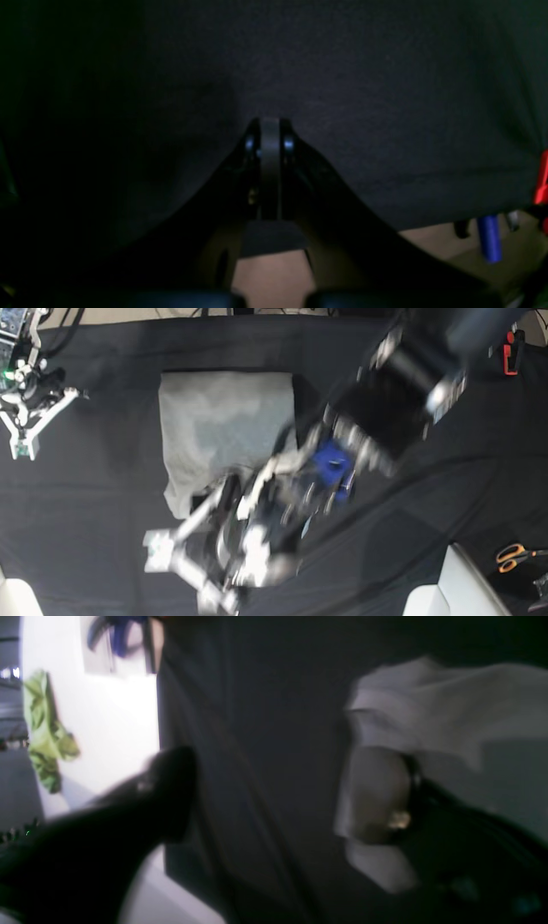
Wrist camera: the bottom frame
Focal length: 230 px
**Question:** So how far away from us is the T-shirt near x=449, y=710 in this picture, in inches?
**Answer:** 7.6 in.

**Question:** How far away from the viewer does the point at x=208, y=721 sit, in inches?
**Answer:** Depth: 13.6 in.

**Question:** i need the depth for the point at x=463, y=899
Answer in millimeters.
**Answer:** 232 mm.

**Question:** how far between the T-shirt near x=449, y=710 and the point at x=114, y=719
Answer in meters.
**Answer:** Roughly 0.575 m.

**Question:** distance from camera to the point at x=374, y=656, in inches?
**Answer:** Roughly 8.2 in from the viewpoint.

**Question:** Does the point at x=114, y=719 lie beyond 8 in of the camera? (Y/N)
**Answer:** Y

